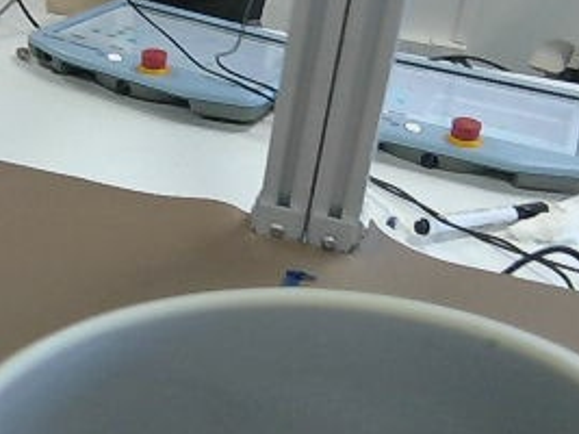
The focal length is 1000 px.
Pixel column 202, row 70 sits 106.6 cm from the camera.
Measured from the camera, pixel column 517, row 87 is 114.5 cm away.
Of pixel column 441, row 222 and pixel column 577, row 124, the camera is closer to pixel column 441, row 222.
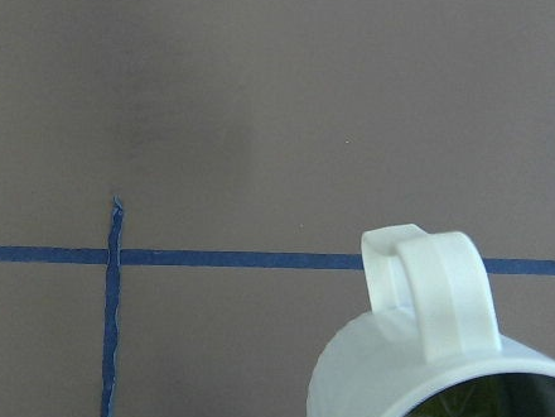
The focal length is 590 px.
Pixel column 101, row 286 sits 38.0 cm from the camera.
Measured from the camera, pixel column 432, row 312 is 15.2 cm away.
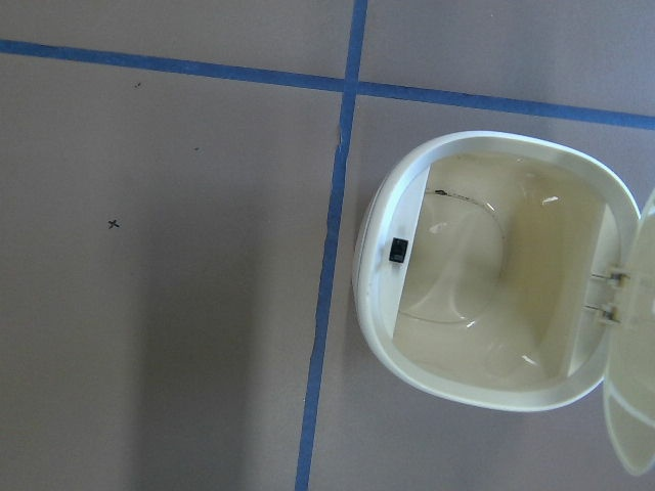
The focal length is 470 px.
Pixel column 120, row 401 sits 36.5 cm from the camera.
Measured from the camera, pixel column 163, row 419 is 36.6 cm away.
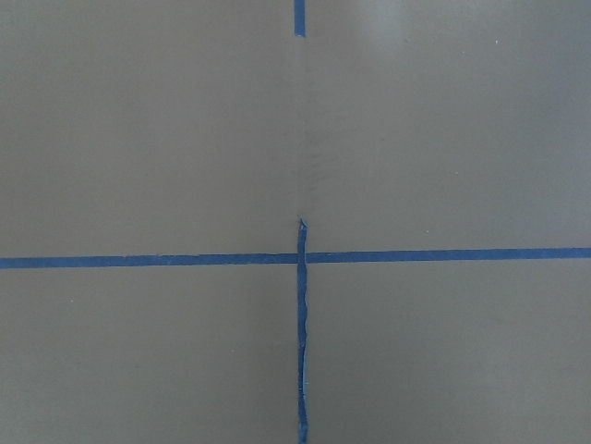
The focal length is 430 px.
Pixel column 560, row 244 sits 41.2 cm from the camera.
Measured from the camera, pixel column 566, row 166 is 40.8 cm away.
